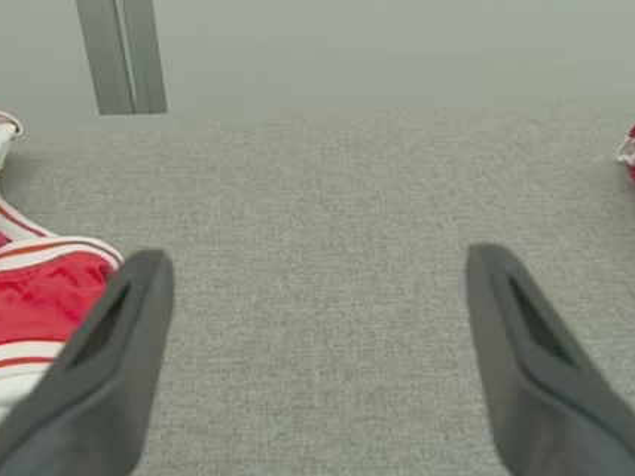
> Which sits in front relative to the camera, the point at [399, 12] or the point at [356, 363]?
The point at [356, 363] is closer to the camera.
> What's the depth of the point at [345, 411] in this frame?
25.2 centimetres or so.
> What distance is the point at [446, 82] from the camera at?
It's about 78.0 centimetres away.
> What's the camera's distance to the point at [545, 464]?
That's 8.2 centimetres.
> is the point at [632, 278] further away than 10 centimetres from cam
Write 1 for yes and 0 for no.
1
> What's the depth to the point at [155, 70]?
Somewhere near 76.8 centimetres.
